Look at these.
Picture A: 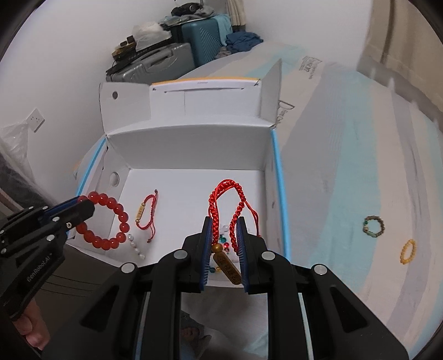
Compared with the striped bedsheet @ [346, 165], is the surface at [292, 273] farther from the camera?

Nope.

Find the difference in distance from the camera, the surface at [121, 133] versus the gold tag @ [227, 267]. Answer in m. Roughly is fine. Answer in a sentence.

Behind the gold tag @ [227, 267], at a greater camera distance, sits the surface at [121, 133], by 0.18 m.

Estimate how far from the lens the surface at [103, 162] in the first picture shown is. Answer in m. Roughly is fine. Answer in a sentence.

Measured from the camera, the surface at [103, 162] in the first picture shown is 0.29 m away.

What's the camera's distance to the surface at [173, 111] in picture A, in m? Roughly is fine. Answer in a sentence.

The surface at [173, 111] in picture A is at a depth of 0.48 m.

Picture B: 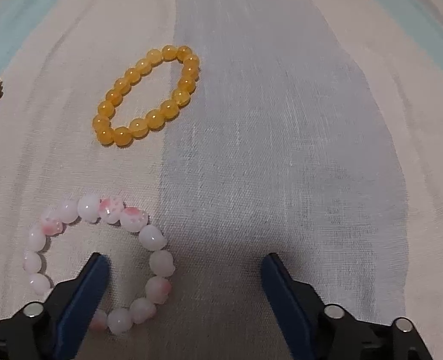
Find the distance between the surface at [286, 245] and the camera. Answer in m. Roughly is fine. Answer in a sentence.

The camera is separated from the surface at [286, 245] by 0.12 m.

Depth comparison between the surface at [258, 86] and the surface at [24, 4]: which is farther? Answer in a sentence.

Between the surface at [258, 86] and the surface at [24, 4], the object deeper in the scene is the surface at [24, 4].

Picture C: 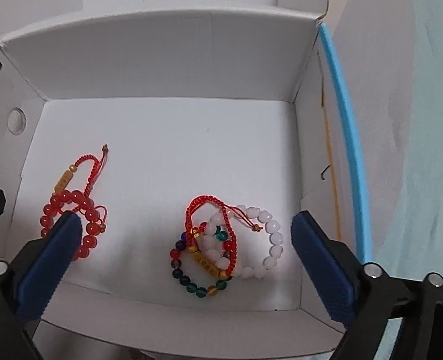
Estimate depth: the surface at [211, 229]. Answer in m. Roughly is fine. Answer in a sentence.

The surface at [211, 229] has a depth from the camera of 0.23 m.

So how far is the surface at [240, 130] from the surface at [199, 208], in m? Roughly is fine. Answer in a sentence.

As the crow flies, the surface at [240, 130] to the surface at [199, 208] is 0.09 m.

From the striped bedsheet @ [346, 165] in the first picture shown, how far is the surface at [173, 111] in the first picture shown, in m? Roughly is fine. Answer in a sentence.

The Euclidean distance from the striped bedsheet @ [346, 165] in the first picture shown to the surface at [173, 111] in the first picture shown measures 0.51 m.

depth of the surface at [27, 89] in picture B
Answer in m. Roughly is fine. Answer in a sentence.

Along the camera's viewing axis, the surface at [27, 89] in picture B is 0.15 m out.

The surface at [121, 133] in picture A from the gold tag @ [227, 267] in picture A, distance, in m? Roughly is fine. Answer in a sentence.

From the surface at [121, 133] in picture A to the gold tag @ [227, 267] in picture A it is 0.31 m.

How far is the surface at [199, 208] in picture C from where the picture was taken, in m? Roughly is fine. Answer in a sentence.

Along the camera's viewing axis, the surface at [199, 208] in picture C is 0.25 m out.

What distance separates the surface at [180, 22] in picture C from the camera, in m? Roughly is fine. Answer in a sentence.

Judging by eye, the surface at [180, 22] in picture C is 0.19 m from the camera.

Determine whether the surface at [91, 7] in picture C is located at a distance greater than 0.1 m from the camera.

Yep.

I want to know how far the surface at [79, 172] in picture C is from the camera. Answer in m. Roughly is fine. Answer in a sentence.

From the lens, the surface at [79, 172] in picture C is about 0.26 m away.

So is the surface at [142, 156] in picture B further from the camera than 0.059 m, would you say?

Yep.

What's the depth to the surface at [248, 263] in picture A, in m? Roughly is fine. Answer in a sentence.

From where the picture was taken, the surface at [248, 263] in picture A is about 0.07 m away.

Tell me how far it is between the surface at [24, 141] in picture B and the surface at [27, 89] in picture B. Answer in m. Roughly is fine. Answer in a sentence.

The actual distance between the surface at [24, 141] in picture B and the surface at [27, 89] in picture B is close to 0.05 m.

